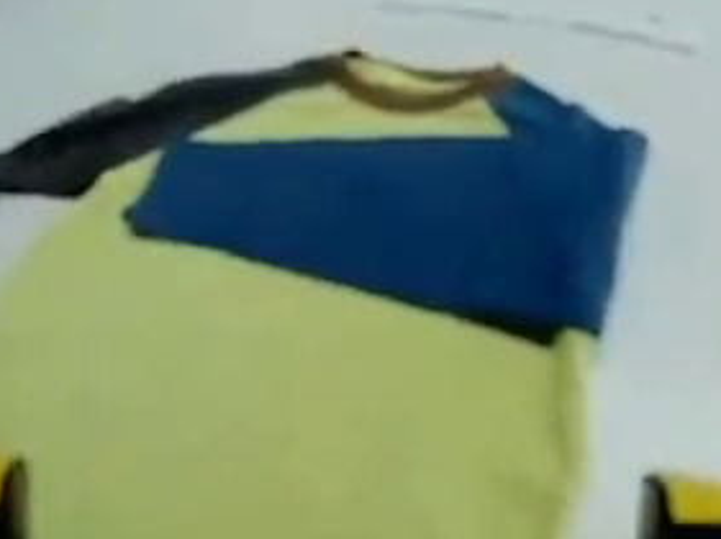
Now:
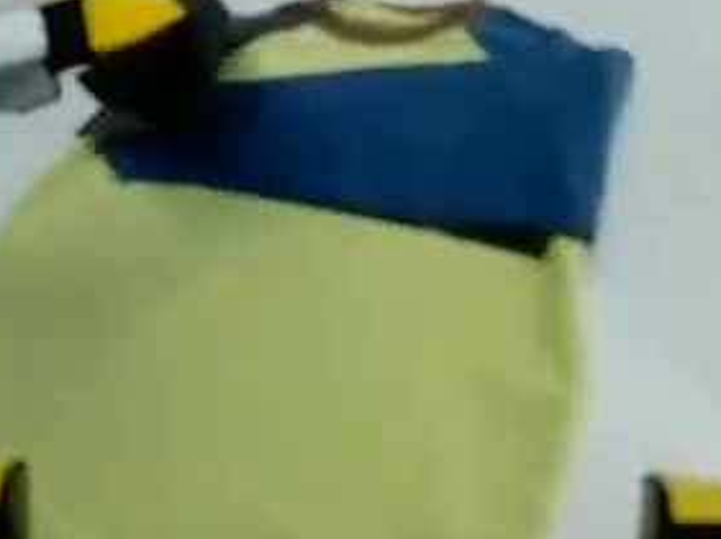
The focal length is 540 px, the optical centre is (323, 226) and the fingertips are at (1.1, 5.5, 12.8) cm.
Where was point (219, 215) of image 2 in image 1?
[229, 279]
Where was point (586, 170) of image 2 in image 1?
[597, 262]
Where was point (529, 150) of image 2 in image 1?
[541, 238]
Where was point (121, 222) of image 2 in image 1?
[131, 275]
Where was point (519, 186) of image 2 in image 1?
[530, 276]
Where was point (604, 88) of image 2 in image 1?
[618, 175]
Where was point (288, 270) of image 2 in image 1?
[296, 341]
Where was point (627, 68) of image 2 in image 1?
[641, 151]
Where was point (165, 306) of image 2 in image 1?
[176, 369]
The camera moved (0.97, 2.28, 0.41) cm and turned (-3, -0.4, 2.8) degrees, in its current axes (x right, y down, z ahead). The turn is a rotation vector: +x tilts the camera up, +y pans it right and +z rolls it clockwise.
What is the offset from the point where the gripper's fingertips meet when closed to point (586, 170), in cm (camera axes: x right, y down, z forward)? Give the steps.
Match in image 1: (597, 262)
Lens distortion: too large to triangulate
Estimated depth ≈ 22.1 cm
Right of the camera ≈ 11.8 cm
Down from the camera ≈ -2.5 cm
Offset = (right, down, depth) − fingertips = (11.8, -2.5, 22.1) − (1.1, 5.5, 12.8) = (10.7, -8.0, 9.3) cm
Between the fingers? no
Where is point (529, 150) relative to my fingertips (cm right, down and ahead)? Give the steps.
Match in image 1: (541, 238)
Lens distortion: too large to triangulate
Estimated depth ≈ 24.5 cm
Right of the camera ≈ 9.9 cm
Down from the camera ≈ -3.7 cm
Offset = (right, down, depth) − fingertips = (9.9, -3.7, 24.5) − (1.1, 5.5, 12.8) = (8.8, -9.2, 11.7) cm
Between the fingers? no
